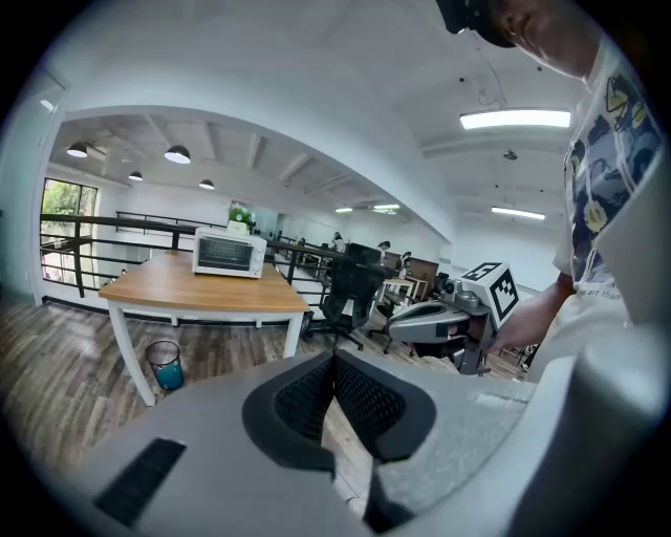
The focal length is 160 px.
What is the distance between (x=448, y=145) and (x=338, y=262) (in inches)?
127.91

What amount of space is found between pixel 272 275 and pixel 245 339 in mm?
842

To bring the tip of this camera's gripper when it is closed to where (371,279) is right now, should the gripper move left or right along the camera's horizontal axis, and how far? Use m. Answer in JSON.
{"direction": "right", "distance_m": 0.365}

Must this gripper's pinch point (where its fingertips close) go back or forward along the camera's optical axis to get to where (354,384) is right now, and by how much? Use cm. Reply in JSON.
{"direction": "back", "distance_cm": 3.1}

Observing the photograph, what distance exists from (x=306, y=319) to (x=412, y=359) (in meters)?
1.56

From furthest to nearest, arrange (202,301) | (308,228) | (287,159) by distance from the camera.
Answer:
(308,228) > (287,159) > (202,301)

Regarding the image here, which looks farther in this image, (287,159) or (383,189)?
(287,159)

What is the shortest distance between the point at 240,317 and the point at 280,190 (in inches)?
256.42

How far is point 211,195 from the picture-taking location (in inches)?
184.34

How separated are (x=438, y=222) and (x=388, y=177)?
214.1 centimetres

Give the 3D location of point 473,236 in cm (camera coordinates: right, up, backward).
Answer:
(422.2, 96.7, -383.2)

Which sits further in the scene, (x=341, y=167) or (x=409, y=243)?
(x=409, y=243)

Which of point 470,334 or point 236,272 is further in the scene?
point 236,272

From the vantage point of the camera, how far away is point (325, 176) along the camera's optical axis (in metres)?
5.21

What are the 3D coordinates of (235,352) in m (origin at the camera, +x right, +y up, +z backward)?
(-0.936, -0.805, -1.256)

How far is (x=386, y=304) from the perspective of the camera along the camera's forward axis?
215.5 cm

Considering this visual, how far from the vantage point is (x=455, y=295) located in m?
0.19

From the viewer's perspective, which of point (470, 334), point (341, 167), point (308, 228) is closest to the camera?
point (470, 334)

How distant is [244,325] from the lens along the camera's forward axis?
5.571 ft

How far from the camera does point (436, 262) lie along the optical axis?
15.234 feet

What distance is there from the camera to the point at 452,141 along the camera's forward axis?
207.7cm

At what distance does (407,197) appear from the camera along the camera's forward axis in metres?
2.76

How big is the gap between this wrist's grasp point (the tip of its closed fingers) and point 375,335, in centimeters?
260.0

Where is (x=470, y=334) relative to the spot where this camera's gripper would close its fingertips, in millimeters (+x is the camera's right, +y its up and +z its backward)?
(170, -33, -50)

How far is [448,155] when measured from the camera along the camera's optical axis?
244.4 cm

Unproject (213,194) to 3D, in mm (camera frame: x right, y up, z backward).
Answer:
(-4468, 2742, -4714)

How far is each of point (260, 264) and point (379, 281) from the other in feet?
3.56
